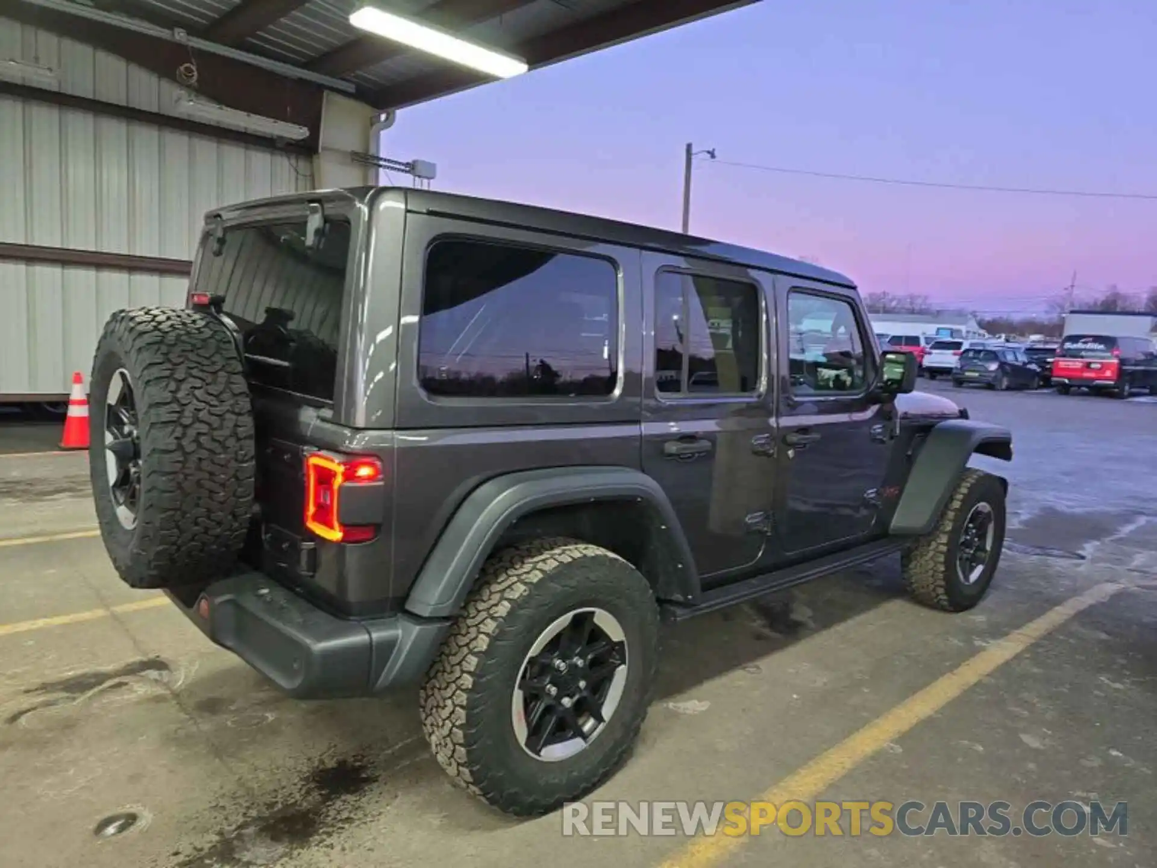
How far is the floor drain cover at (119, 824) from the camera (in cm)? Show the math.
Endpoints: (93, 832), (139, 816)
Physical span ≈ 14.6 cm
Span in the image = √((139 - 93)² + (832 - 816)²) = 49 px
Focal length ≈ 810 px
Distance = focal length × physical span / span in the image = 810 × 14.6 / 49 = 241.3 cm
